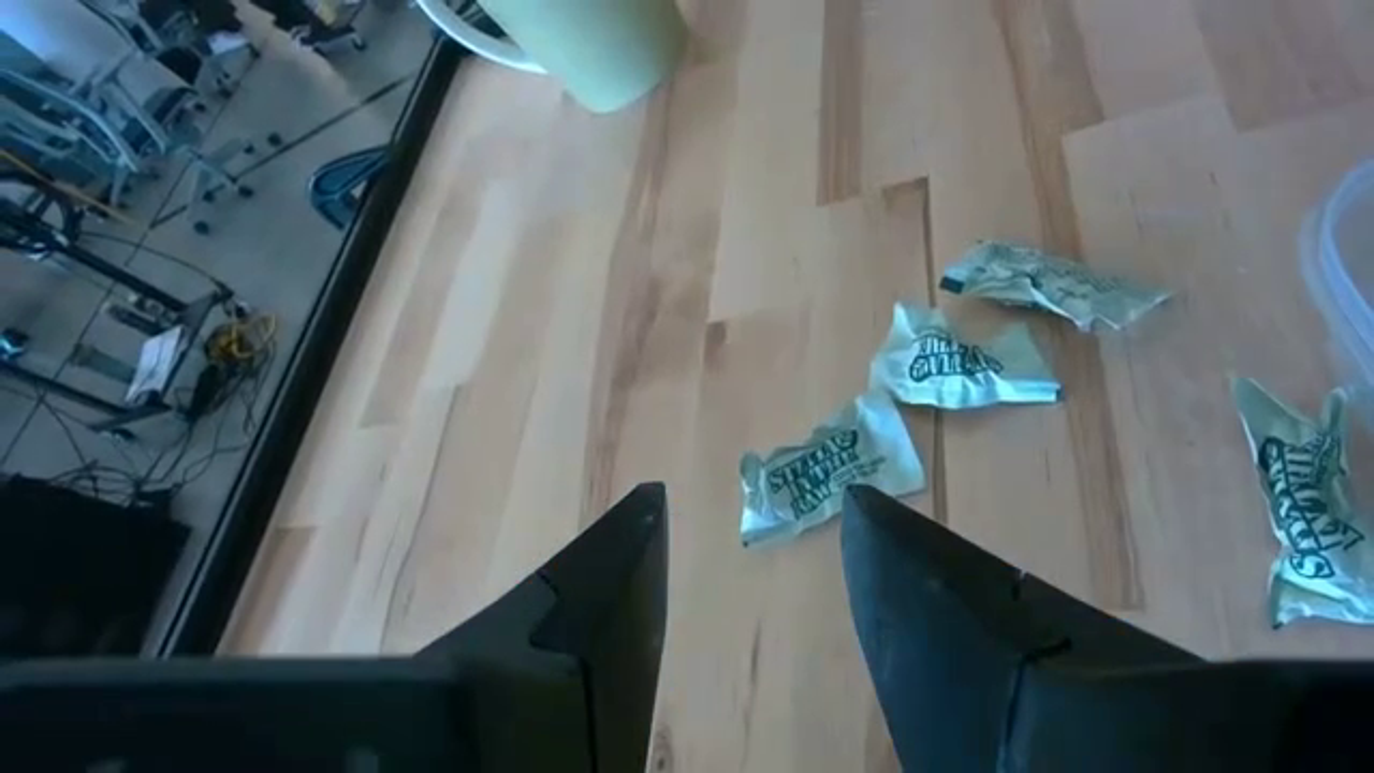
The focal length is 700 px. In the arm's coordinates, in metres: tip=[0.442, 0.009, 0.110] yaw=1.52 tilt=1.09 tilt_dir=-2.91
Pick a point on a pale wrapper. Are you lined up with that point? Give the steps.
Pale wrapper: pixel (1323, 565)
Where the gripper would land if lowered straight down: (916, 676)
Offset right in the picture: about 0.087 m
Offset up in the picture: about 0.005 m
Picture right, in the arm's axes = (cos(yaw), sin(yaw)) = (cos(1.52), sin(1.52)) = (0.051, 0.999)
Picture up, in the arm's axes = (-sin(yaw), cos(yaw)) = (-0.999, 0.051)
Move = offset right * picture right + offset up * picture up = 0.087 * (0.051, 0.999) + 0.005 * (-0.999, 0.051) = (-0.001, 0.087) m
Target = tip + move = (0.442, 0.009) + (-0.001, 0.087) = (0.441, 0.096) m
Distance to move = sqrt((-0.001)^2 + 0.087^2) = 0.087 m
Lined up (within 0.02 m)? 0.087 >= 0.02, so no
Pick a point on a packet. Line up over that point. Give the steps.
Packet: pixel (855, 449)
Where the gripper would land if lowered straight down: (916, 676)
Offset right in the picture: about -0.003 m
Offset up in the picture: about 0.064 m
Picture right, in the arm's axes = (cos(yaw), sin(yaw)) = (cos(1.52), sin(1.52)) = (0.051, 0.999)
Picture up, in the arm's axes = (-sin(yaw), cos(yaw)) = (-0.999, 0.051)
Move = offset right * picture right + offset up * picture up = -0.003 * (0.051, 0.999) + 0.064 * (-0.999, 0.051) = (-0.064, 0.000) m
Target = tip + move = (0.442, 0.009) + (-0.064, 0.000) = (0.378, 0.009) m
Distance to move = sqrt((-0.064)^2 + 0.000^2) = 0.064 m
Already lined up (within 0.02 m)? 0.064 >= 0.02, so no
